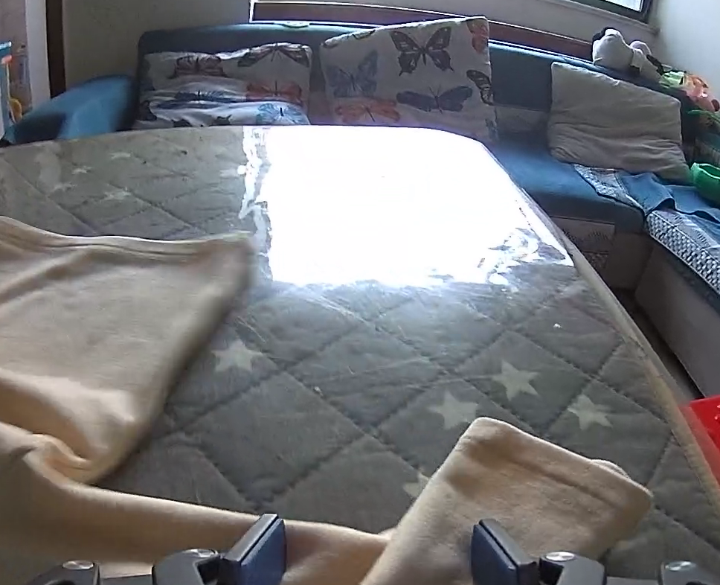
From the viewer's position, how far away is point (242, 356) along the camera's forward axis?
250 mm

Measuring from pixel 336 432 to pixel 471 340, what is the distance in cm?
9.4

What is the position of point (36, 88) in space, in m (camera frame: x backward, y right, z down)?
(-3.734, -2.576, -1.768)

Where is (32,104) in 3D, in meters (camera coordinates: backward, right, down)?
(-3.710, -2.576, -1.622)

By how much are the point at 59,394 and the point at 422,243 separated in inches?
9.56

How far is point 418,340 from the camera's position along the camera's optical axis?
10.58 inches

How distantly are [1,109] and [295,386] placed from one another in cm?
385.5

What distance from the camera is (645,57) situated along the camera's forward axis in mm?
2008

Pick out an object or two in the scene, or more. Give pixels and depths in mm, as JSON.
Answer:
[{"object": "cream garment", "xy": [7, 342], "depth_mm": 238}, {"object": "grey quilted star cover", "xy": [348, 356], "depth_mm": 254}]

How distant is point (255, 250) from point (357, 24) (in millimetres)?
2080

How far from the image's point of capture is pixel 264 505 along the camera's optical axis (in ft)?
0.586

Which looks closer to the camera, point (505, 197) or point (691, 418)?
point (691, 418)

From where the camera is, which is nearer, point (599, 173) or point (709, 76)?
point (599, 173)

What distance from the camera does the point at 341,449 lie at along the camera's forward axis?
20.4cm

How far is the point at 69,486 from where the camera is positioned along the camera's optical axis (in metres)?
0.141

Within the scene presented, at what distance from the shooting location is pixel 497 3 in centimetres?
250.1

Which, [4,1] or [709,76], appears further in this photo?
[4,1]

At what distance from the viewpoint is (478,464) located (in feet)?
0.522
